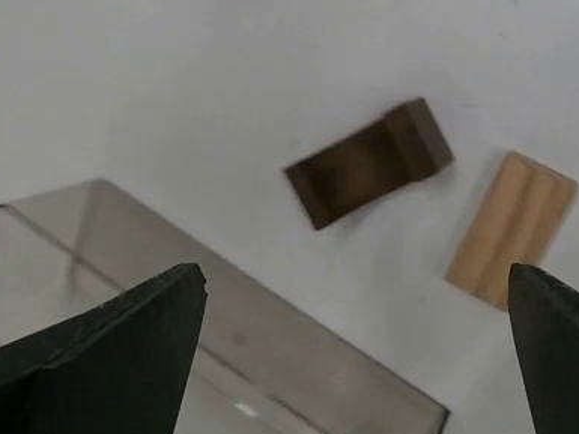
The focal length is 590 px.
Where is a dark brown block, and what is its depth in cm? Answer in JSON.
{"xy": [402, 150], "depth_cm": 22.1}
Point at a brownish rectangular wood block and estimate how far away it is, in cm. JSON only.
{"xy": [528, 197], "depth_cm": 22.5}
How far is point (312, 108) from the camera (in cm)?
26.2
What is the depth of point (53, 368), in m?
0.084
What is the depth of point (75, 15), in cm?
29.2
